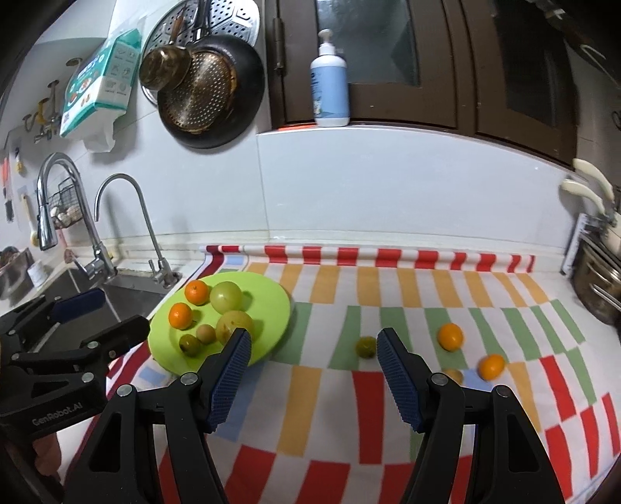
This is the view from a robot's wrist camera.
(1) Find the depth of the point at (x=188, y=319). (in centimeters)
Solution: 30.4 cm
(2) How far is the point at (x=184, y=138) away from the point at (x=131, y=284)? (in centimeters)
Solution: 37.1 cm
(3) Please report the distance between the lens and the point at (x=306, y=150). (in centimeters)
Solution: 36.6 cm
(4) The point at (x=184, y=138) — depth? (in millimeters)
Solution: 347 mm
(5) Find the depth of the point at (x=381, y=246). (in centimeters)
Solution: 41.8 cm
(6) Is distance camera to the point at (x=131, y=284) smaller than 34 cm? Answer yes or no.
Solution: no
